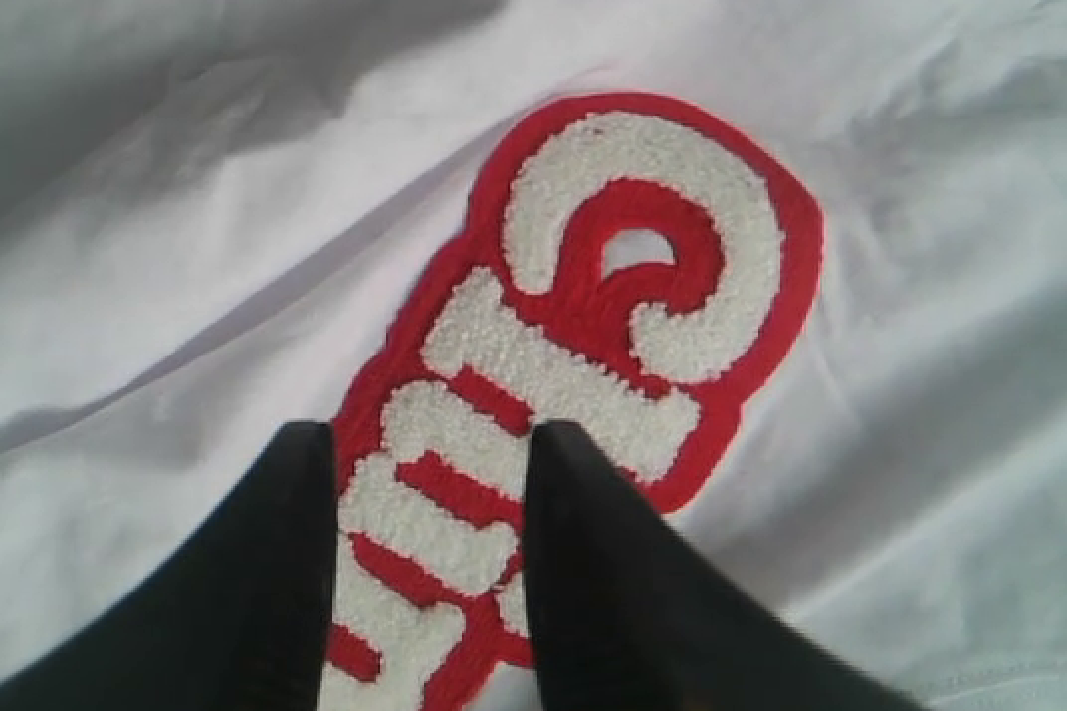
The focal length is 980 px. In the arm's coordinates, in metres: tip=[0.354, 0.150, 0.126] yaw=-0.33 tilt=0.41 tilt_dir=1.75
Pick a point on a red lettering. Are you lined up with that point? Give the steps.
Red lettering: pixel (590, 319)
Going straight down, the gripper lands at: (522, 346)
Gap right in the picture ≈ 0.018 m
Gap up in the picture ≈ 0.007 m
Picture right, in the arm's axes = (cos(yaw), sin(yaw)) = (cos(-0.33), sin(-0.33)) = (0.946, -0.324)
Picture up, in the arm's axes = (-sin(yaw), cos(yaw)) = (0.324, 0.946)
Move = gap right × picture right + gap up × picture up = 0.018 × (0.946, -0.324) + 0.007 × (0.324, 0.946) = (0.019, 0.001) m
Goal = tip + move = (0.354, 0.150) + (0.019, 0.001) = (0.373, 0.151) m
Distance to move = √(0.019² + 0.001²) = 0.019 m
Lined up (within 0.02 m)? 0.019 < 0.02, so yes
